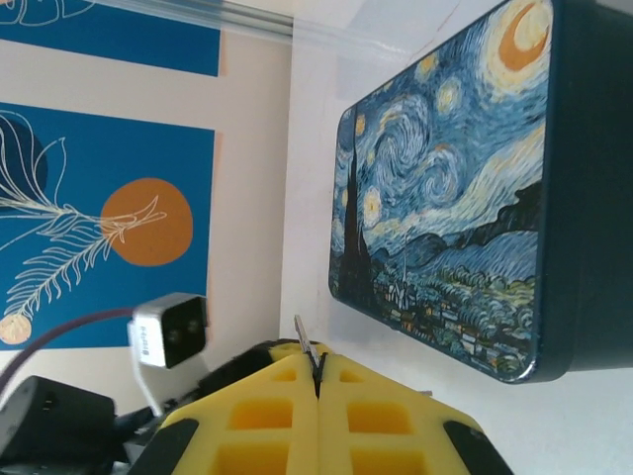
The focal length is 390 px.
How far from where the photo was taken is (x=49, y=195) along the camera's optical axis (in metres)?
0.666

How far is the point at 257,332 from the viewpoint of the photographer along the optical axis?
0.763m

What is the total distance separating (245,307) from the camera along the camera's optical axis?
75.8cm

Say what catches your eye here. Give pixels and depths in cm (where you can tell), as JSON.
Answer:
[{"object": "night-sky box", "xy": [455, 188], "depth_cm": 15.1}, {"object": "key", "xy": [308, 335]}]

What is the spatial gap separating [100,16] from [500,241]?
0.836 m

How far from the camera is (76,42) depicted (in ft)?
2.261

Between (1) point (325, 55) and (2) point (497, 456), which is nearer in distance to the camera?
(2) point (497, 456)

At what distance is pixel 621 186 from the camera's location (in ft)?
0.399

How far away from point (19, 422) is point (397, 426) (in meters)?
0.269

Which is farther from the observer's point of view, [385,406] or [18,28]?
[18,28]

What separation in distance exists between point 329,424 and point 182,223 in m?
0.715

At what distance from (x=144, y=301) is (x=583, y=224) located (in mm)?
718

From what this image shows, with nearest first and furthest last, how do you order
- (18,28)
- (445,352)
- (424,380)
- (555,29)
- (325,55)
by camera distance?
(555,29) < (445,352) < (424,380) < (325,55) < (18,28)

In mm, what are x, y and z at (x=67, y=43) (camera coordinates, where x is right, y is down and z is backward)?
(-438, -344, -684)

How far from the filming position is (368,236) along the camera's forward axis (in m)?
0.220

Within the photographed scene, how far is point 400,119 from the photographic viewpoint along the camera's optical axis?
0.193m

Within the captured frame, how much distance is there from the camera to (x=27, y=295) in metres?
0.649

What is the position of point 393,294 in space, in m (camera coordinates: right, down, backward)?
(0.039, 0.029, -0.190)
